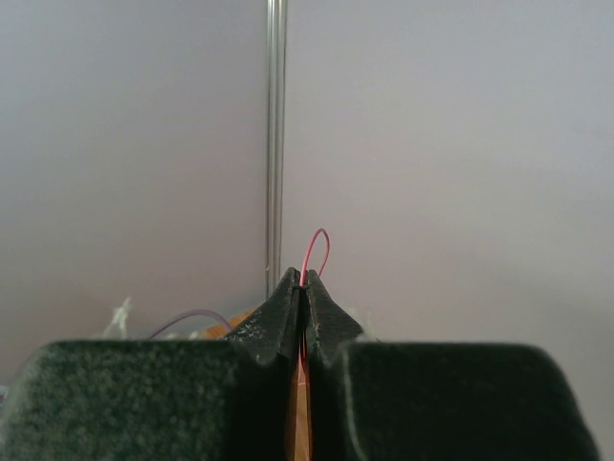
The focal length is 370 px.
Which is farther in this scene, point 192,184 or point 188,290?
point 188,290

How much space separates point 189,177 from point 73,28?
13.28 inches

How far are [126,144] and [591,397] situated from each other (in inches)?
34.18

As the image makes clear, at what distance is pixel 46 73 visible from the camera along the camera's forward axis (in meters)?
0.609

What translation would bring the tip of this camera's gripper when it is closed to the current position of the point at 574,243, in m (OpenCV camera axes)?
(0.351, 0.000, 0.322)

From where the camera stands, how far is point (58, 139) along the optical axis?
65.4 cm

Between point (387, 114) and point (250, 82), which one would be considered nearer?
point (387, 114)

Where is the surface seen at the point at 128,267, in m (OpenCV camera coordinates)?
(-0.390, 0.087, 0.823)

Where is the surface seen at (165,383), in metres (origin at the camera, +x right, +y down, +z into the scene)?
(-0.012, 0.013, 0.031)

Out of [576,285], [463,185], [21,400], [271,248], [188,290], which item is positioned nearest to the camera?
[21,400]

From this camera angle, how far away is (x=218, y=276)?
38.97 inches

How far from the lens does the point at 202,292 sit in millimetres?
976

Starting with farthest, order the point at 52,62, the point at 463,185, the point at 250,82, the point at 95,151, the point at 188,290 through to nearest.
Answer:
the point at 188,290 > the point at 250,82 > the point at 95,151 > the point at 52,62 > the point at 463,185

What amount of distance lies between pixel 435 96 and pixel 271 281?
0.717 metres

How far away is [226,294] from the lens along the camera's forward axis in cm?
103.0

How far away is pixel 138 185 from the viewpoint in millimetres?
774

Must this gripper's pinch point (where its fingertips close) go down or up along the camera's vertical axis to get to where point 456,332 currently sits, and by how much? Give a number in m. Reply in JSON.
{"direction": "down", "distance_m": 0.164}

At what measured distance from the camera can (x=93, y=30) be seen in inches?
24.70

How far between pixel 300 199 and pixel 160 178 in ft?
1.069

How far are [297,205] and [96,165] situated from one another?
0.449 m

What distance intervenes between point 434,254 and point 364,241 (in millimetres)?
166

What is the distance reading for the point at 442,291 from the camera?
65.1 centimetres

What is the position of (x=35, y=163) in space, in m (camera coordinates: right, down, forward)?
(-0.471, -0.112, 0.645)

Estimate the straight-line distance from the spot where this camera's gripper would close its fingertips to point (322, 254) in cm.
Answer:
76.1

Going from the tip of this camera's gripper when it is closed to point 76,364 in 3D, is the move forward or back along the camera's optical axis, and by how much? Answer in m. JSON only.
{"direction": "back", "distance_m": 0.117}

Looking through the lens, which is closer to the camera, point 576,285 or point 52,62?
point 576,285

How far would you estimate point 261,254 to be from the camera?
1.060 meters
